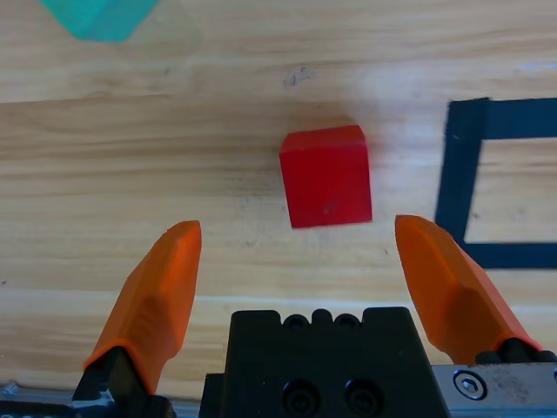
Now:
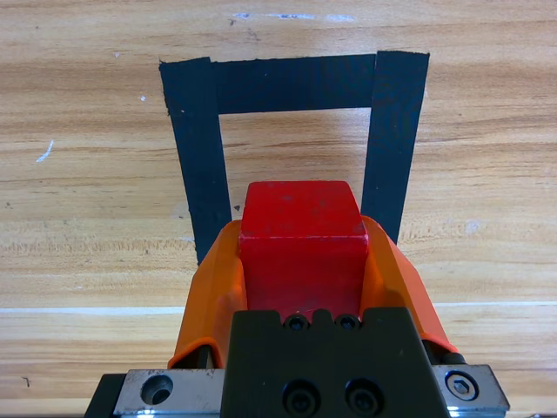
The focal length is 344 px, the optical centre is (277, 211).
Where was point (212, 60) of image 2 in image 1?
[492, 99]
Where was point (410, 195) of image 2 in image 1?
out of view
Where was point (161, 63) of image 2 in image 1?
[451, 101]
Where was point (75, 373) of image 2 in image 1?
hidden
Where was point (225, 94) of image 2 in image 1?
[494, 124]
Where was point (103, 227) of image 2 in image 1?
[356, 230]
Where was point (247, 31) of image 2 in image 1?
[525, 78]
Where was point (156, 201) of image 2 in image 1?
[409, 209]
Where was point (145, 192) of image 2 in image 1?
[403, 201]
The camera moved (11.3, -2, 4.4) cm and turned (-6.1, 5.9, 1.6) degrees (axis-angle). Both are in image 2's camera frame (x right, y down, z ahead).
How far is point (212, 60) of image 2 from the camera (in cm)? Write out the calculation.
In image 1: (492, 99)
Lens distortion: small
With the camera's turn undone = (492, 99) rotated by (6.1, -5.9, -1.6) degrees = (450, 59)
Parallax in x = 450 − 212 = 238 px
Pixels from centre = 450 − 277 = 173 px
Depth = (focal length × move right − pixels from centre × move ahead) ÷ parallax = (344 × 11.3 − 173 × 4.4) ÷ 238 = (3887.2 − 761.2) ÷ 238 = 3126 ÷ 238 = 13.1 cm
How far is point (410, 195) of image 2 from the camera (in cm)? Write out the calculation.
In image 1: out of view, so can't triangulate
Depth by eye ≈ 15.7 cm
